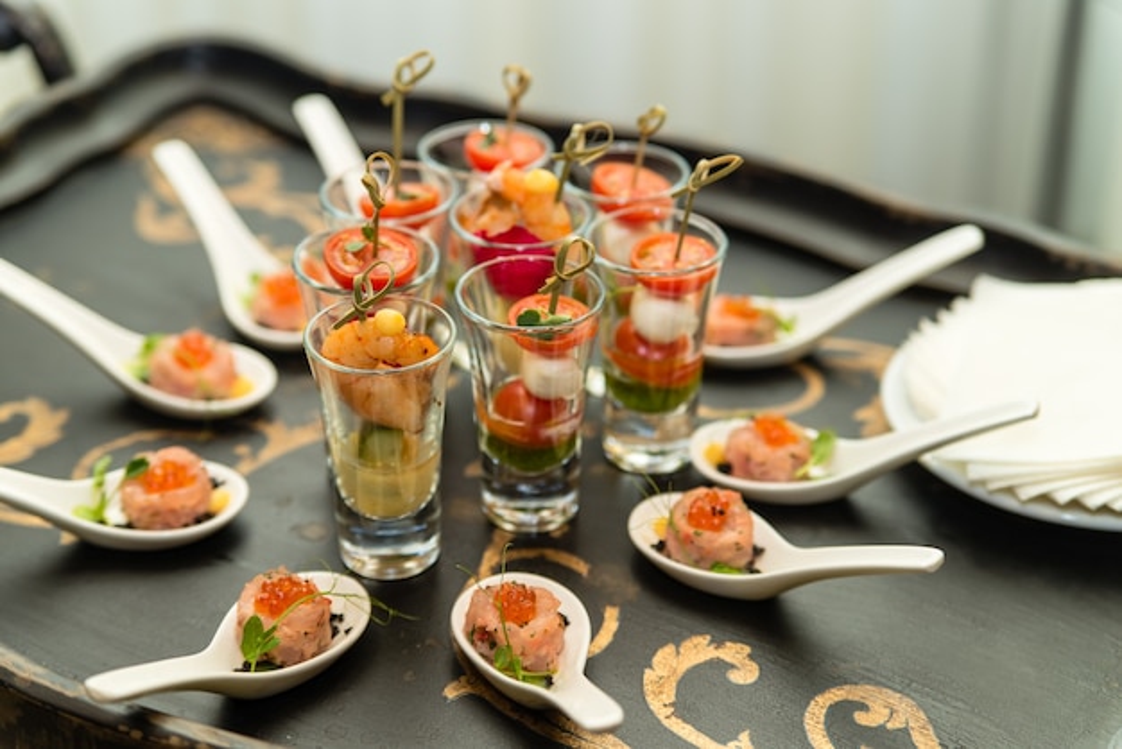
Length of the shot glass seen at (527, 387)? Use cm. Answer in JSON.

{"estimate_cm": 9.5}

Where along the depth axis is the cooked shrimp seen at (384, 355), counting from the camera? Use cm. Answer in JSON.

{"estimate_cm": 68.6}

Need to know how long the microgreen sprig seen at (269, 638) is before moving on. Use cm. Answer in JSON.

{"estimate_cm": 5.5}

How far does the camera sit from the microgreen sprig seen at (269, 638)? Use cm. Answer in JSON.

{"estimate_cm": 67.0}

